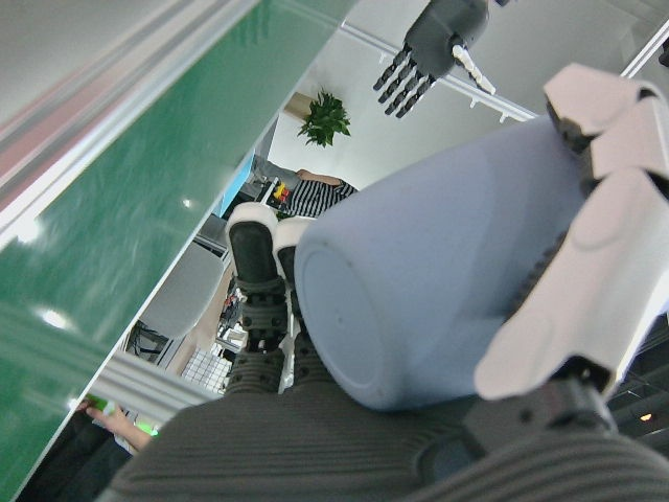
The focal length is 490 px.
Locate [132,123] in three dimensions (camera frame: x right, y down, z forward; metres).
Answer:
(-0.133, -0.085, 0.316)

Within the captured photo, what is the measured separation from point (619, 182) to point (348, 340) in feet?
0.200

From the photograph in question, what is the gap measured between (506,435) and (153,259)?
1.401ft

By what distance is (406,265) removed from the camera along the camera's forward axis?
0.100 meters

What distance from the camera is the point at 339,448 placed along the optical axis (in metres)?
0.086

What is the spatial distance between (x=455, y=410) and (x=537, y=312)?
33mm

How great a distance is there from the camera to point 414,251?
101 mm

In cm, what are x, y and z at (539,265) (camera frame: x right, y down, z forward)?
(3.7, 0.2, 8.9)

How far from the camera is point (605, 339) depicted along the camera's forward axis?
0.241 ft

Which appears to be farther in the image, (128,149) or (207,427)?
(128,149)

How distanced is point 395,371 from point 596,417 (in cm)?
3.9

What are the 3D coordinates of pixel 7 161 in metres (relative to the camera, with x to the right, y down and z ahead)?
(-0.166, -0.047, 0.244)

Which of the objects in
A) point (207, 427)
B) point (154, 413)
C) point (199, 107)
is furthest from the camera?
point (154, 413)

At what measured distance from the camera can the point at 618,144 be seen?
91 mm

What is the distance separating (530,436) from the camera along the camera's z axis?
0.068 m

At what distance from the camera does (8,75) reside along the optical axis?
1.514ft

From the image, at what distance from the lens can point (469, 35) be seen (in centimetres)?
82.2

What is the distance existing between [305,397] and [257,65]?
0.483 metres

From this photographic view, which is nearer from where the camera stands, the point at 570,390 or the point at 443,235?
the point at 570,390

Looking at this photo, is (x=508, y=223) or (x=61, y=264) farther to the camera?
(x=61, y=264)

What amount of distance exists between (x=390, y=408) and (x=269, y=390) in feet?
0.256

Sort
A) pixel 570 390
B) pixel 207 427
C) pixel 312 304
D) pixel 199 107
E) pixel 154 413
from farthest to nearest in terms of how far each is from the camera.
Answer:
1. pixel 154 413
2. pixel 199 107
3. pixel 312 304
4. pixel 207 427
5. pixel 570 390

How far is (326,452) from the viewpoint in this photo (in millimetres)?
85
